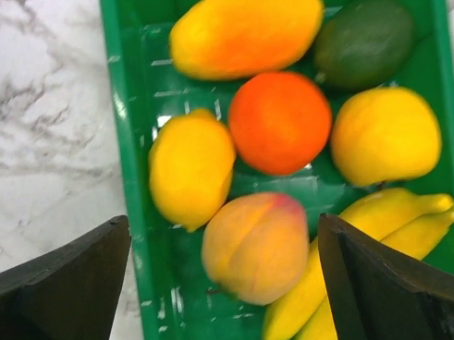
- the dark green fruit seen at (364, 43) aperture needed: 3.0in
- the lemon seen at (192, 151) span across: 2.4in
